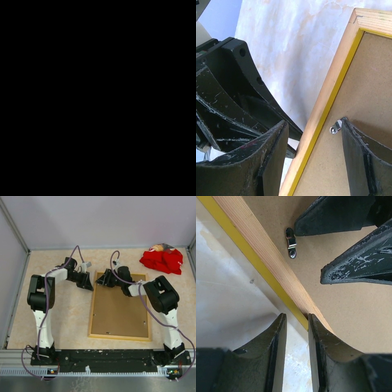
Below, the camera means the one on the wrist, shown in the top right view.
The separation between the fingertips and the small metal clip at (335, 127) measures 2.3 centimetres.
